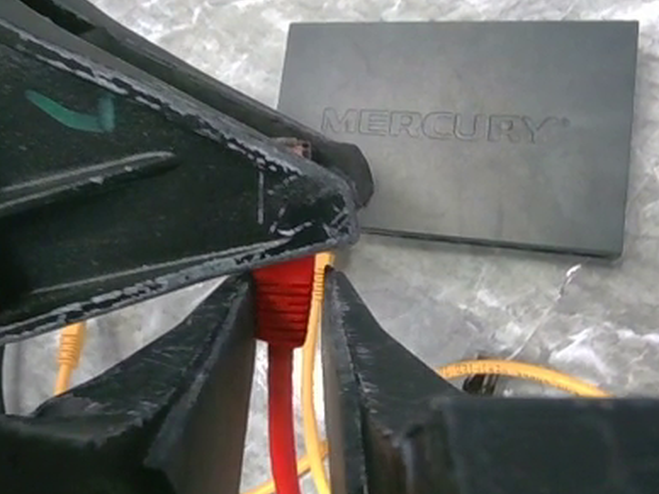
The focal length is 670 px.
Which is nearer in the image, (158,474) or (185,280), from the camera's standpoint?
(158,474)

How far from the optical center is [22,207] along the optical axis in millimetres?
122

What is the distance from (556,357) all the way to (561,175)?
0.080 metres

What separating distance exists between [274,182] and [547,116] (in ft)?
0.636

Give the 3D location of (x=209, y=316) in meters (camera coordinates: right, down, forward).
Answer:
(-0.020, 0.012, 0.113)

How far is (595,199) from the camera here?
0.275 metres

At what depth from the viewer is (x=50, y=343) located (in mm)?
381

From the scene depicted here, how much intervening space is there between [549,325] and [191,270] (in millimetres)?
212

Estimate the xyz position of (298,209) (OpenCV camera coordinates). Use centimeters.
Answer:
(-0.6, -0.7, 12.7)

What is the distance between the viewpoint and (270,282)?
14.2 centimetres

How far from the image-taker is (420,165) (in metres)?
0.299

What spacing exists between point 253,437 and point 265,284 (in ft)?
0.698

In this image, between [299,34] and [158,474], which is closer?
[158,474]

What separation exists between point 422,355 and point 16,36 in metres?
0.243

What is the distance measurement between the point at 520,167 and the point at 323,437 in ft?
0.510

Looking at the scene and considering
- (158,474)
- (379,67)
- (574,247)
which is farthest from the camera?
(379,67)

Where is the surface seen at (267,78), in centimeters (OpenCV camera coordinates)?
(-3.3, -9.1, 35.4)

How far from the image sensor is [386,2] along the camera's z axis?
338 millimetres

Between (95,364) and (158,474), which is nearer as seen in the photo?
(158,474)

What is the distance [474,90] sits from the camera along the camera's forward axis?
0.294m

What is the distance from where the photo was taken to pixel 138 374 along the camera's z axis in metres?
0.088

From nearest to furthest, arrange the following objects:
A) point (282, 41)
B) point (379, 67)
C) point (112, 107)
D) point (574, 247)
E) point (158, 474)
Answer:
point (158, 474) → point (112, 107) → point (574, 247) → point (379, 67) → point (282, 41)

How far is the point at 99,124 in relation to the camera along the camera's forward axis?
122 mm
